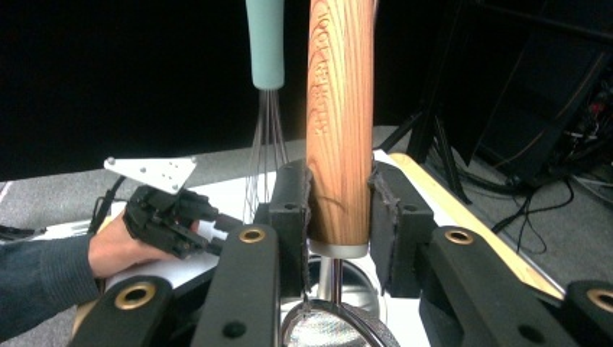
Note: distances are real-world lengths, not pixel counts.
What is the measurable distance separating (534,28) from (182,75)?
1211 mm

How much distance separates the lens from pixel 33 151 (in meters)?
1.16

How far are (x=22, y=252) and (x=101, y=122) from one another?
1001 millimetres

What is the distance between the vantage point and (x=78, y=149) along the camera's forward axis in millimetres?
1218

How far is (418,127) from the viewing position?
5.059 ft

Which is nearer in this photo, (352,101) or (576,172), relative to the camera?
(352,101)

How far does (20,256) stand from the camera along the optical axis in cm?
33.9

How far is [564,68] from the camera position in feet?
3.95

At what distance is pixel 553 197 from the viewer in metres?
1.53

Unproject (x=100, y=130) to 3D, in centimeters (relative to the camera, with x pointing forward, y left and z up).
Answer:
(120.4, 79.2, 16.3)

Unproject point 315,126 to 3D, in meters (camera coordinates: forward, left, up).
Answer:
(0.099, -0.003, 0.015)

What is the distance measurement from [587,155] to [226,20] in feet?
5.96

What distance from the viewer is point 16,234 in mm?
1182

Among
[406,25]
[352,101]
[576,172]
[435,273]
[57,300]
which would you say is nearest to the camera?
[435,273]

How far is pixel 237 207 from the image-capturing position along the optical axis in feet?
1.66

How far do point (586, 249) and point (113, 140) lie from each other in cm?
197.3

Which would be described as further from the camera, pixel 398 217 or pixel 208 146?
pixel 208 146

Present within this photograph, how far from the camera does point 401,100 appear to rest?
168.8 centimetres

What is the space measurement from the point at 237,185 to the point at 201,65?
0.82 metres

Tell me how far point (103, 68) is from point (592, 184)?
2.29m

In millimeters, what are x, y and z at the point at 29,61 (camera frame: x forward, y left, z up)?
(990, 875, 354)

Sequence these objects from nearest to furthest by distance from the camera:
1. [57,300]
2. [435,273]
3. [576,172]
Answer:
[435,273] → [57,300] → [576,172]

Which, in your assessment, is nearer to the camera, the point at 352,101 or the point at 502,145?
the point at 352,101
